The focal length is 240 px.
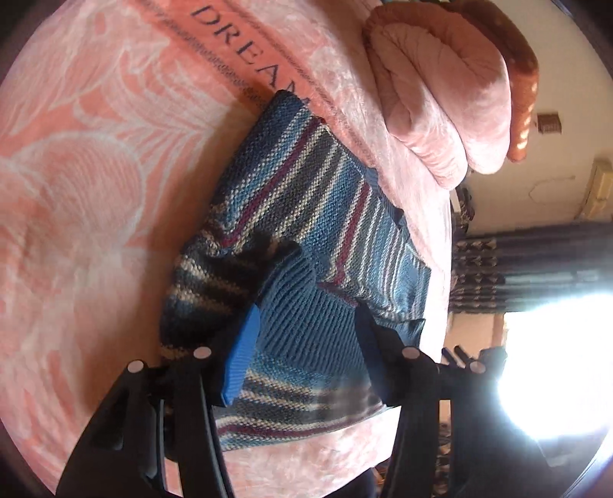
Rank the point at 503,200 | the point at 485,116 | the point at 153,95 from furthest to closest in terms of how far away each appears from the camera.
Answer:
the point at 503,200 > the point at 485,116 > the point at 153,95

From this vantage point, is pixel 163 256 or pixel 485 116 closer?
pixel 163 256

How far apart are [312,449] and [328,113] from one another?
46.6cm

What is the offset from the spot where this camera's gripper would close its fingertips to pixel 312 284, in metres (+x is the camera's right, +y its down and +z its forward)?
(0.004, -0.004, 0.085)

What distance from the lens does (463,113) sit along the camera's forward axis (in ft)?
1.224

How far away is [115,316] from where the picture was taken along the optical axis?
0.108 m

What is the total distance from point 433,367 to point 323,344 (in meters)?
0.175

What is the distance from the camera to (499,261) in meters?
2.030

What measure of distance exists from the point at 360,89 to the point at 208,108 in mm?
354

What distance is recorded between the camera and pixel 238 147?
0.616ft

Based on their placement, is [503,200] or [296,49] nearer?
[296,49]

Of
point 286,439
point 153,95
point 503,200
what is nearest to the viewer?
point 153,95

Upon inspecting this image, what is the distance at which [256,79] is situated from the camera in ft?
0.655

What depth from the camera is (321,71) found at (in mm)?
286

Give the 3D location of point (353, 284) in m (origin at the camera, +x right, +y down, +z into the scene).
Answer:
(0.050, 0.036, 0.250)

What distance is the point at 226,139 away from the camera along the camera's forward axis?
0.587ft

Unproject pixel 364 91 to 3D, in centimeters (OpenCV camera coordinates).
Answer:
(11.8, -32.9, 39.4)

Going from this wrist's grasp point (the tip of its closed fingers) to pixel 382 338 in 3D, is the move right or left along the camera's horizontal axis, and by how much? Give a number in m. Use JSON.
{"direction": "right", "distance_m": 0.032}

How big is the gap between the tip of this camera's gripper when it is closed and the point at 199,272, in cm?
7.8

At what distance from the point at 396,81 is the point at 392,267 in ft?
1.399

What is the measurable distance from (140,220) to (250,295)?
100 millimetres

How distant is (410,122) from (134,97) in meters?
0.495

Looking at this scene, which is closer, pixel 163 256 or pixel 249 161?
pixel 163 256

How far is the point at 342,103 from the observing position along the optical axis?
31.9 cm

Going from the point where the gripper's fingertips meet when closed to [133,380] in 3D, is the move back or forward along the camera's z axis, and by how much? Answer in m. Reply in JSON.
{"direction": "back", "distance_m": 0.072}

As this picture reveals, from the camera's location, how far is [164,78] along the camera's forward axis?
0.419ft

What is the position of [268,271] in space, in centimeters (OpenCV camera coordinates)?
(-3.0, 1.6, 17.9)
